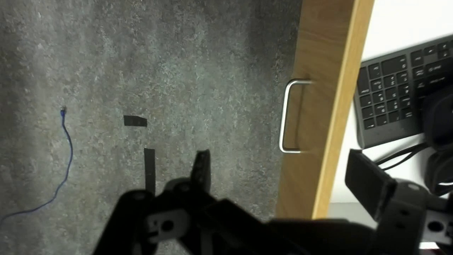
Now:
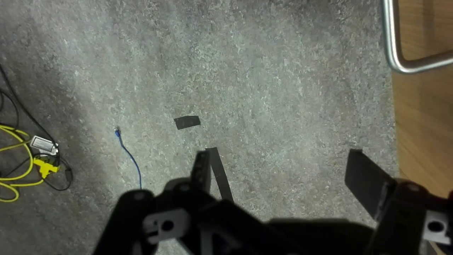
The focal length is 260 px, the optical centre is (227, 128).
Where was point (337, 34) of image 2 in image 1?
[271, 91]
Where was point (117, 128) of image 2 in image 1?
[64, 108]
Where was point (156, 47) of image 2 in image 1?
[128, 52]
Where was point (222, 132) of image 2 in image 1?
[163, 138]
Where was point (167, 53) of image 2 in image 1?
[137, 60]
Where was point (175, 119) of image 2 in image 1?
[125, 116]
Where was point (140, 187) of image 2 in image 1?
[67, 168]
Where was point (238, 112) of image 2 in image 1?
[182, 125]
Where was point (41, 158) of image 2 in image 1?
out of view
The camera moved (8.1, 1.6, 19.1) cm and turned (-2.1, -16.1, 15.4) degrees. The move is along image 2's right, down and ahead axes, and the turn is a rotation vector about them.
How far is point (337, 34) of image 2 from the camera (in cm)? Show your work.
Match in image 1: (271, 91)
Lens distortion: small
With the camera's turn undone = (271, 91) rotated by (2.1, 16.1, -15.4) degrees = (337, 56)
Disparity in y = 56 − 34 = 22 px
Pixels from centre = 56 − 128 = -72 px
Depth = (focal length × move down − pixels from centre × move ahead) / disparity = (260 × 1.6 − (-72) × 19.1) / 22 = (416 − (-1375.2)) / 22 = 1791.2 / 22 = 81.4 cm
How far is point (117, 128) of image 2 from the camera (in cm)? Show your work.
Match in image 1: (64, 108)
Lens distortion: small
With the camera's turn undone = (64, 108) rotated by (2.1, 16.1, -15.4) degrees = (151, 131)
Disparity in x = 151 − 117 = 34 px
Pixels from centre = 151 − 227 = -76 px
Depth = (focal length × move right − pixels from centre × move ahead) / disparity = (260 × 8.1 − (-76) × 19.1) / 34 = (2106 − (-1451.6)) / 34 = 3557.6 / 34 = 104.6 cm
